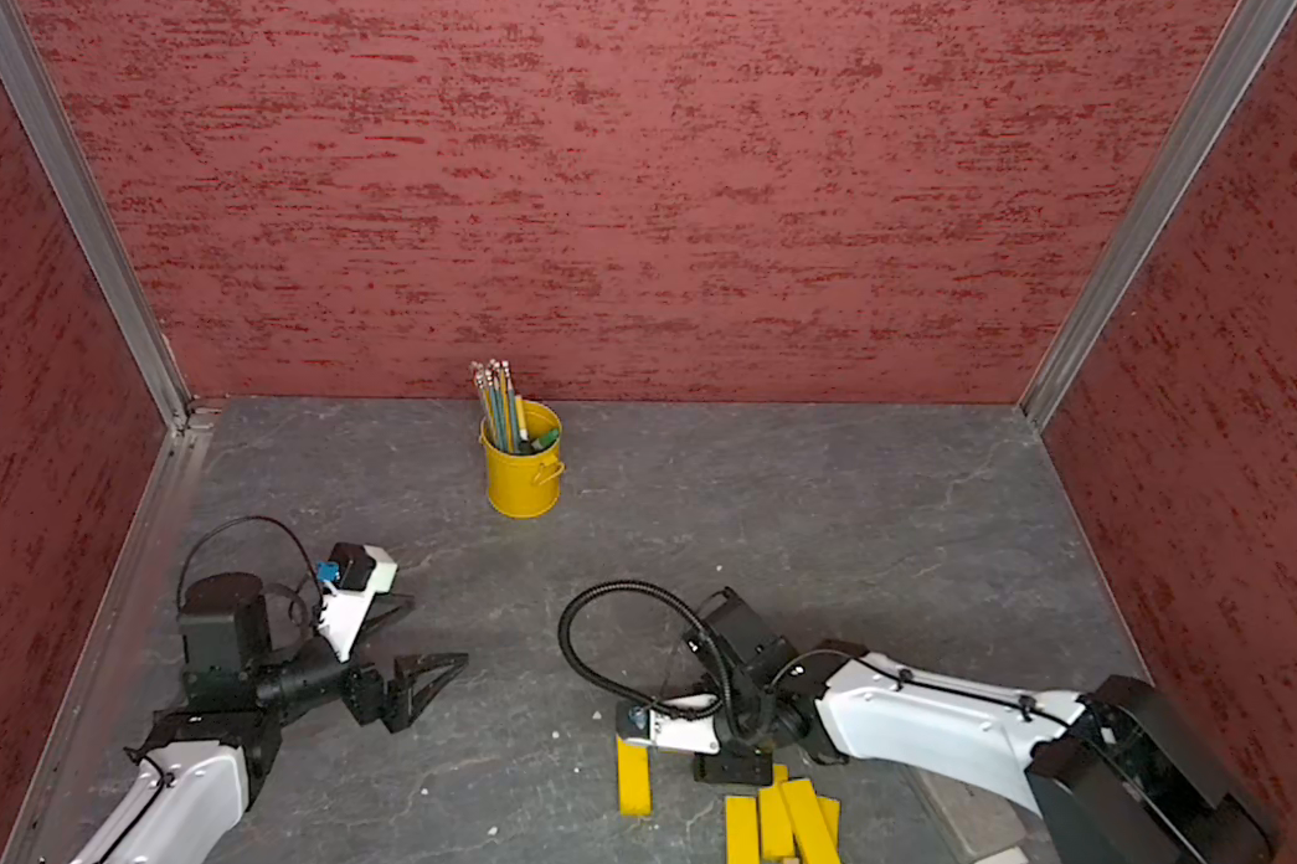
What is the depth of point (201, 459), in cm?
119.5
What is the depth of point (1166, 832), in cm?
45.6
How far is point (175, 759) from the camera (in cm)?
59.5
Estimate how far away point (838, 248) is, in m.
1.067
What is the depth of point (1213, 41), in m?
0.890
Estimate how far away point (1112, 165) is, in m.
0.999
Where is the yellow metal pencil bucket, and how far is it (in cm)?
(521, 481), 106.1 cm
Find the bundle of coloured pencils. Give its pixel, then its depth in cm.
(502, 410), 104.0 cm
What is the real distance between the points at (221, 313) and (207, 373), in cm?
11.2
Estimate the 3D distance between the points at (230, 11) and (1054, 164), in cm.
87.7
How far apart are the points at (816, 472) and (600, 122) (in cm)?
51.9
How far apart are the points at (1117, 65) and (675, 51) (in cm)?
45.2
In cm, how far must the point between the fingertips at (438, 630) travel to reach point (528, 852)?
23.4
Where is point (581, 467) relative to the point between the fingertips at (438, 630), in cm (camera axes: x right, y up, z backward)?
13.7, 15.9, -34.8
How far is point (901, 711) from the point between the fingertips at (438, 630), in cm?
41.3
